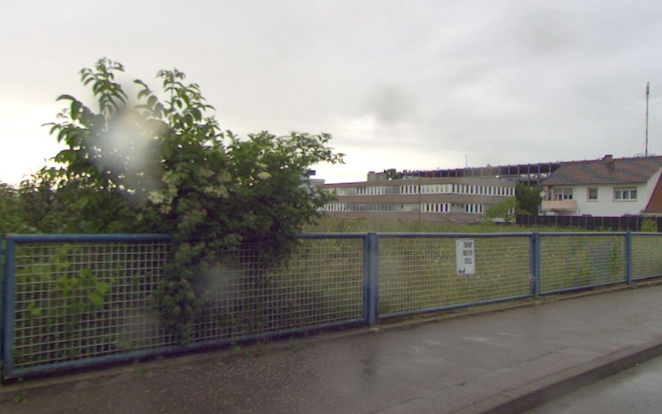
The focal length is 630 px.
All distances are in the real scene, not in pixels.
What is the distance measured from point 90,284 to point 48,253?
90 cm

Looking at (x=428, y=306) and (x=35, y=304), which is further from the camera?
(x=428, y=306)

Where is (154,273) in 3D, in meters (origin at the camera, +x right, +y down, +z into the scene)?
(-1.54, 0.56, 5.38)

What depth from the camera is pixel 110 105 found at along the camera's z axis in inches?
221

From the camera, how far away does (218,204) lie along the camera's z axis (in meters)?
5.76

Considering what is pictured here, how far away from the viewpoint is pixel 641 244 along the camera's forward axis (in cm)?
1417

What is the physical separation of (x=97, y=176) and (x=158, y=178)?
1064 millimetres

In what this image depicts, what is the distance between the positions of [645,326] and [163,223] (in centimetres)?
619

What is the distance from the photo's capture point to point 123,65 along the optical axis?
5.60 metres

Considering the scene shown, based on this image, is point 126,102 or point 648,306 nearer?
point 126,102

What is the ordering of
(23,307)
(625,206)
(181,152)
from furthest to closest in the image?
1. (625,206)
2. (181,152)
3. (23,307)

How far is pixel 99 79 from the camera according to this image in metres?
5.53

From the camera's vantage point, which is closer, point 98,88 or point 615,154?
point 98,88

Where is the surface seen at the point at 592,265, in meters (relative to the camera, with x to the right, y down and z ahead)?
(4.97, 1.08, 12.57)

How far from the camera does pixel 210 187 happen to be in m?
5.58

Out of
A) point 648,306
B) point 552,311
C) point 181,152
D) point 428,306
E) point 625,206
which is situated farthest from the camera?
point 625,206

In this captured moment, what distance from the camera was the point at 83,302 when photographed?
4.78m

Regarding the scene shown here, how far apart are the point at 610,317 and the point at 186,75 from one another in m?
6.53

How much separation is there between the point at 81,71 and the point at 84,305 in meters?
1.96

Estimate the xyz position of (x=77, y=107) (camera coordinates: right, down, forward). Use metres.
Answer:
(-2.35, -0.89, 5.68)

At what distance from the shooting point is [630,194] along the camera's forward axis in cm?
6751

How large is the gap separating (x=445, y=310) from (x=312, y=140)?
128 inches

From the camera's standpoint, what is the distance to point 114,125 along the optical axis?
5763mm
